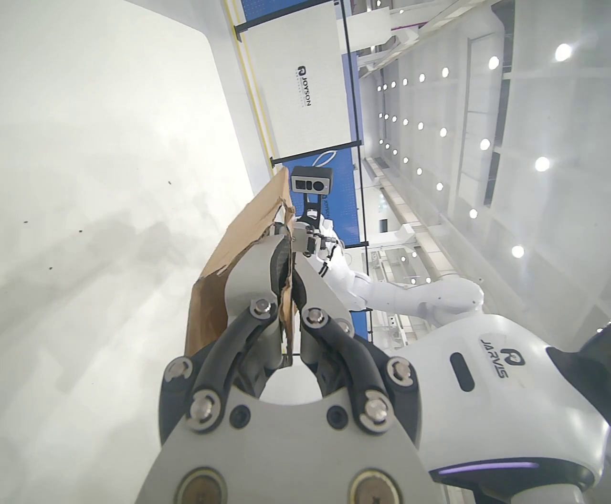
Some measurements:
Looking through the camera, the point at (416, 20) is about 4.42 m away.
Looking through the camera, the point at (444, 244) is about 5.95 m away.
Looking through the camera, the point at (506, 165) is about 4.05 m away.
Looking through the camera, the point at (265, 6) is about 2.15 m away.
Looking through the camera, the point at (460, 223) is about 5.41 m away.
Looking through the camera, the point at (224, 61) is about 2.08 m away.
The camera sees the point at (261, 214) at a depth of 0.14 m.
